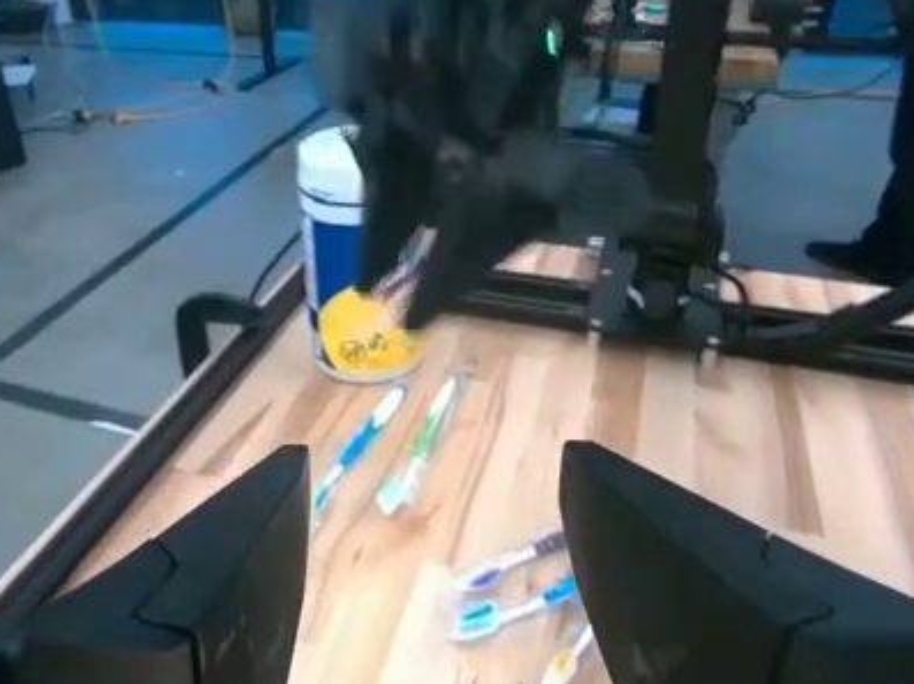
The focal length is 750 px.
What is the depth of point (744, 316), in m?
0.72
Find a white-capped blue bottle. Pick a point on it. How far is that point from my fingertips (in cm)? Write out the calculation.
Where the fingertips would meet: at (444, 457), depth ≈ 11.0 cm
White-capped blue bottle: at (362, 346), depth ≈ 65.8 cm
Ahead = object depth − fingertip depth = 65.8 − 11.0 = 54.8 cm
Right of the fingertips ≈ -2.1 cm
Down from the fingertips ≈ -0.2 cm
Total distance = √(ahead² + right² + down²) = √(54.8² + (-2.1)² + (-0.2)²) = 54.8 cm
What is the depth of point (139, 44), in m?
5.15
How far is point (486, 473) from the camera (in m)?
0.58
